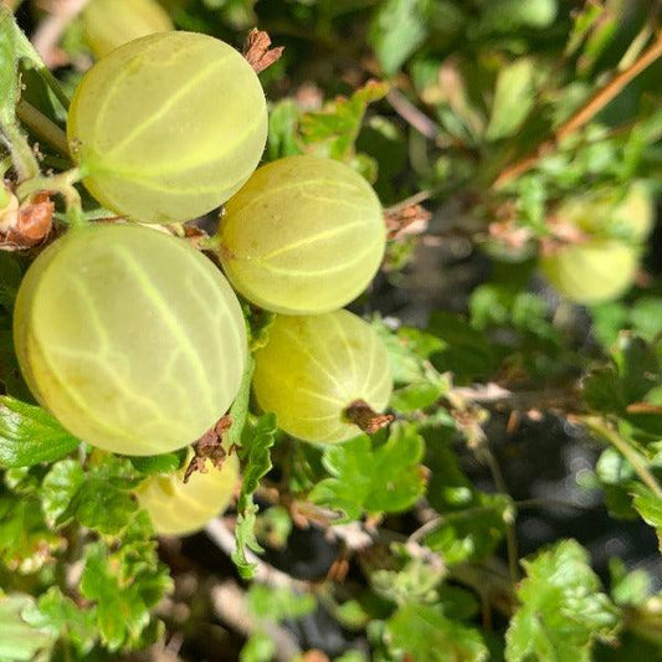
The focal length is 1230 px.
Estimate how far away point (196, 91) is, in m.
0.10
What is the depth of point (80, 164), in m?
0.10
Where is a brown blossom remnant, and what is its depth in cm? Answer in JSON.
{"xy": [209, 448], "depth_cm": 11.0}
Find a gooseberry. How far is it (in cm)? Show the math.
Position in the image: (128, 338)
Opposite edges: (39, 256), (217, 417)
Span in the image = √((217 − 39)² + (417 − 256)²) = 240 px
Physical span ≈ 1.9 cm
Depth = focal length × physical span ÷ span in the image = 1230 × 1.9 ÷ 240 = 9.7 cm
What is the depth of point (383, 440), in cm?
14.0
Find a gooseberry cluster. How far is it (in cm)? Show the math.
Position in the image: (170, 299)
Opposite edges: (181, 35), (215, 512)
Span in the image = √((215 − 181)² + (512 − 35)²) = 478 px
Physical span ≈ 3.9 cm
Depth = focal length × physical span ÷ span in the image = 1230 × 3.9 ÷ 478 = 10.0 cm
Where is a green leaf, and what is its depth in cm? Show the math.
Position in the image: (250, 486)
Opposite edges: (240, 574), (265, 414)
Span in the image = √((265 − 240)² + (574 − 414)²) = 162 px
Physical span ≈ 1.5 cm
Depth = focal length × physical span ÷ span in the image = 1230 × 1.5 ÷ 162 = 11.4 cm
